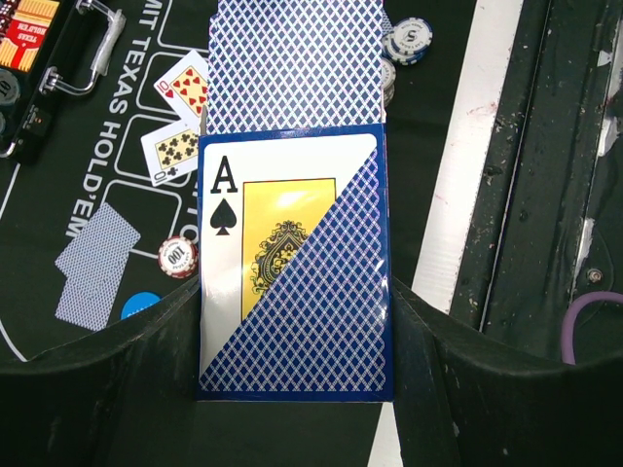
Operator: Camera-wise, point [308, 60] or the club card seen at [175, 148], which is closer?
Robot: point [308, 60]
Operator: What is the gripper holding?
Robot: The gripper is holding an open blue and white playing card box with an ace of spades printed on it.
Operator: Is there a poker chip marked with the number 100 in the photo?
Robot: Yes, there is.
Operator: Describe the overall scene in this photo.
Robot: A gripper is over a black Texas Hold'em playing mat with white lettering, with a blue and white card box in front of it. Playing cards and poker chips lie on the mat, and part of a case is visible at the upper left. On the right, past the mat's white border, is a dark, worn surface with a purple cable-like object at the edge.
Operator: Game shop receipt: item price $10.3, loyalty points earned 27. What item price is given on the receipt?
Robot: The item price on the receipt is $10.3.
